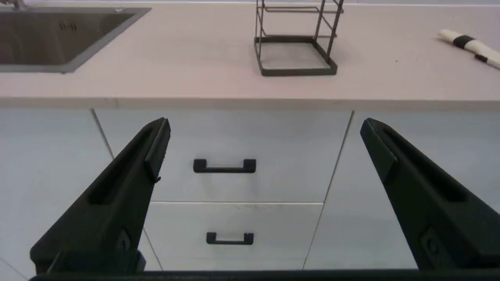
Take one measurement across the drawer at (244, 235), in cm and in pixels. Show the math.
True size ≈ 35.9 cm
Edges: (148, 235), (312, 236)
Size in the image = √((312 - 148)² + (236 - 235)²) = 164 px
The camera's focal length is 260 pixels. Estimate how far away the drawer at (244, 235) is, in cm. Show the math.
Depth = focal length × true size / size in the image = 260 × 35.9 / 164 = 56.9 cm
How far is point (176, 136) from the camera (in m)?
0.380
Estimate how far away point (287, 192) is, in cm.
46.5
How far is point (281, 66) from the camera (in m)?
0.375
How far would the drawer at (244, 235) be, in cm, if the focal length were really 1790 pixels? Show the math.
Depth = focal length × true size / size in the image = 1790 × 35.9 / 164 = 391.8 cm
